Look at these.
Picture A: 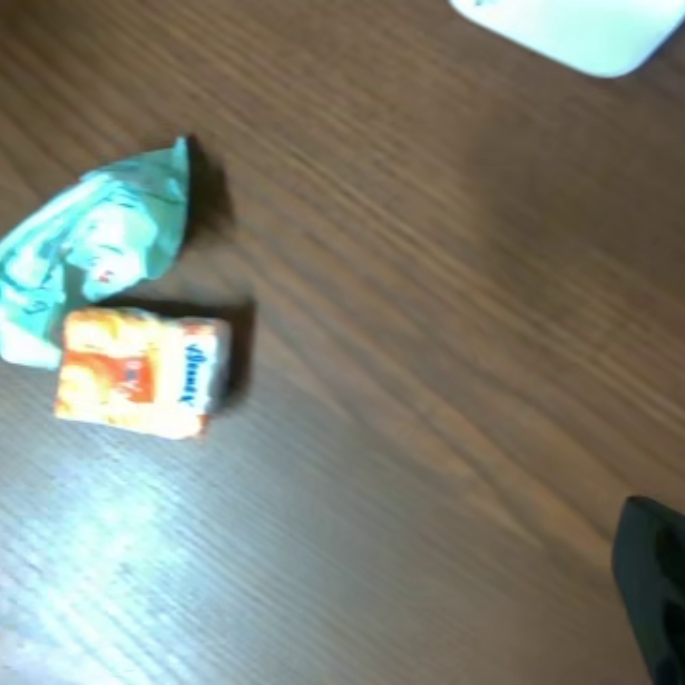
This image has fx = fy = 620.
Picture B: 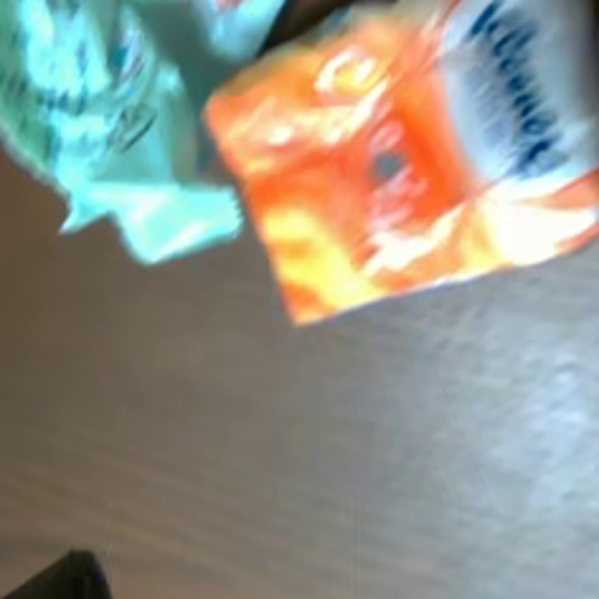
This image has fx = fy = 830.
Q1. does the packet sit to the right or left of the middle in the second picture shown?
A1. right

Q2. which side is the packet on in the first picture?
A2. left

